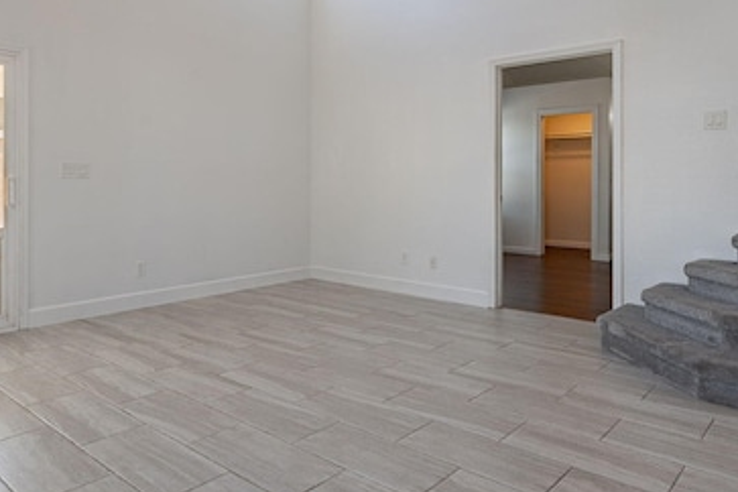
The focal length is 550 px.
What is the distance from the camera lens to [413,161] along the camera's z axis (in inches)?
213

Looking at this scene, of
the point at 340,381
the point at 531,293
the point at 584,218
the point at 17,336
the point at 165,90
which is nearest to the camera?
the point at 340,381

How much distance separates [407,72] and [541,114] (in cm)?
356

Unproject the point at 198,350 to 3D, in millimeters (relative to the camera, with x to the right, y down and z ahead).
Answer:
(-1145, 673, 3681)

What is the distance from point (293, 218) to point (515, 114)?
422 cm

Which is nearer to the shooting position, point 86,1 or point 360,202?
point 86,1

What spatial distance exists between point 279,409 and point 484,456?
99 cm

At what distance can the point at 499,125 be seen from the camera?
194 inches

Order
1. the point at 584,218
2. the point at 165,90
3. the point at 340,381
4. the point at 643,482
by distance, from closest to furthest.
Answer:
the point at 643,482, the point at 340,381, the point at 165,90, the point at 584,218

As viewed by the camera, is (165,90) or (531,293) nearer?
(165,90)

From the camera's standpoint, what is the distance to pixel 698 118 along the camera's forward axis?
13.3 feet

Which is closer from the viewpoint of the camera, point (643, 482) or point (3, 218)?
point (643, 482)

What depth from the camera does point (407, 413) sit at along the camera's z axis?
9.28 feet

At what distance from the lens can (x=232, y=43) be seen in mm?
5237

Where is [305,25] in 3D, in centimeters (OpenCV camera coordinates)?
(-74, -255, 603)

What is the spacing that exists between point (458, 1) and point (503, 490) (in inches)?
167

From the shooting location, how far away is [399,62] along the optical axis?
17.8 ft

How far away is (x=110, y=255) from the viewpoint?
4.53 m

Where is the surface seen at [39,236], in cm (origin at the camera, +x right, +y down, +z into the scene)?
(-255, -8, 407)

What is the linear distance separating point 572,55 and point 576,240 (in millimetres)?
5193

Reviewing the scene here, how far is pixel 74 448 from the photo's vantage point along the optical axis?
2352 millimetres

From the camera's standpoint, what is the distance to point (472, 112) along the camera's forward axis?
197 inches

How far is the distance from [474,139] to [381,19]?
1.67 m
